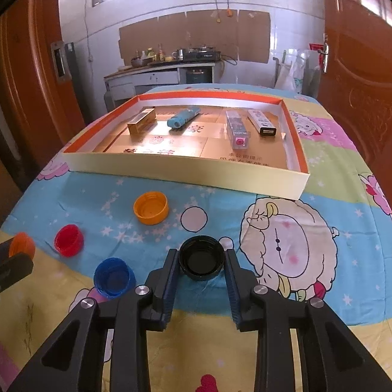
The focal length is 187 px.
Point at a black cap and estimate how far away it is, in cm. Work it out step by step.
Position in the image: (201, 262)
Opposite edges: (201, 235), (201, 280)
Apparent size = 280 - 235 = 45 px
Real size: about 3.1 cm
Distance = focal length * real size / apparent size = 187 * 3.1 / 45 = 12.9 cm
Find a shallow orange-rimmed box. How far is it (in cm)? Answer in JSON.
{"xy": [185, 172], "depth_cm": 17.3}
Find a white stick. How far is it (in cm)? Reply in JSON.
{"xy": [262, 121], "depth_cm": 24.5}
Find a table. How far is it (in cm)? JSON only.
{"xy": [342, 271], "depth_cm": 11.3}
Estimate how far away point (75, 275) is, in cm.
12.0
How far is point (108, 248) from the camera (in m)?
0.14
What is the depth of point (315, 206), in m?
0.16
